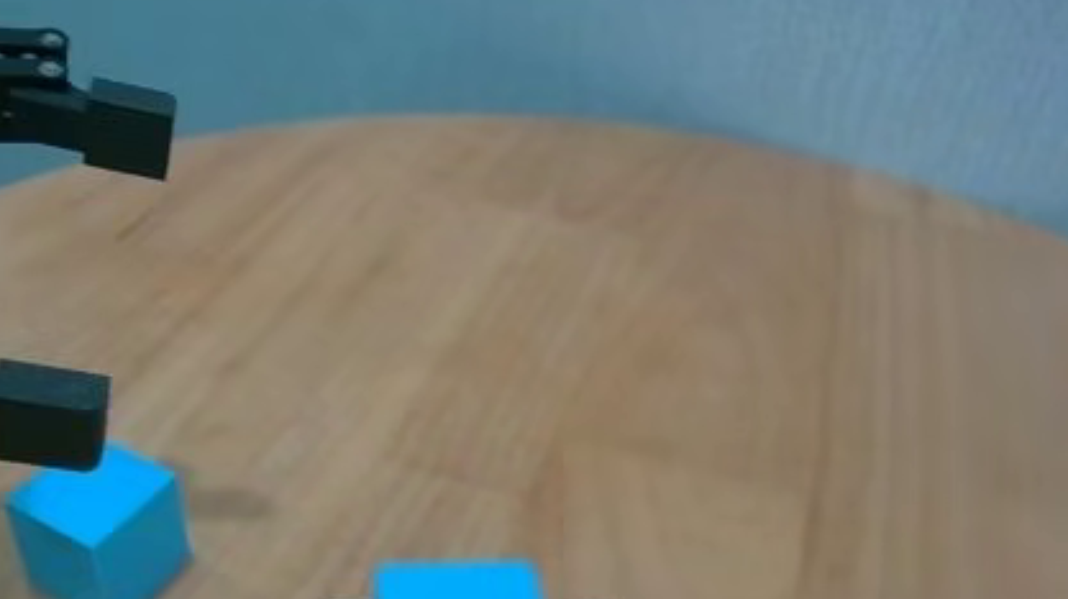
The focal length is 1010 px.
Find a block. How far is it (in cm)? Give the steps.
Location: (101, 533)
Endpoints: (25, 570), (184, 510)
Size in the image = √((184 − 25)² + (570 − 510)²) = 170 px
Actual size ≈ 4.2 cm
Depth = focal length × actual size / size in the image = 1010 × 4.2 / 170 = 25.0 cm
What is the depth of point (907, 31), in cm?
42.6
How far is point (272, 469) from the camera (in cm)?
29.6
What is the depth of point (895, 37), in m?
0.430
